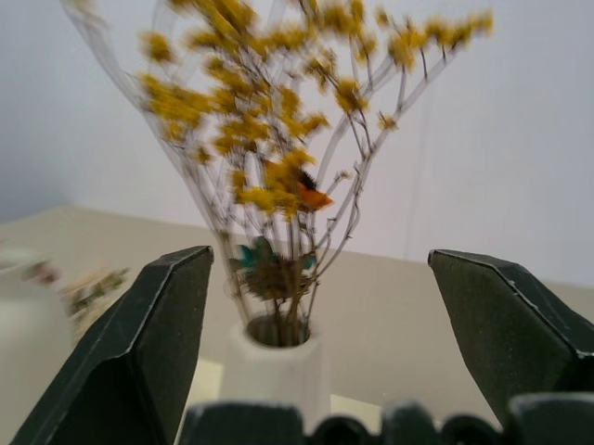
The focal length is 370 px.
how far away is point [293, 290] from the camera in this shot Answer: 190 mm
Compute the depth of point [523, 378] in camera coordinates. Answer: 68 mm
point [384, 425] or point [413, 222] nearer to camera Answer: point [384, 425]
distance from camera to point [160, 265]? Answer: 78 mm
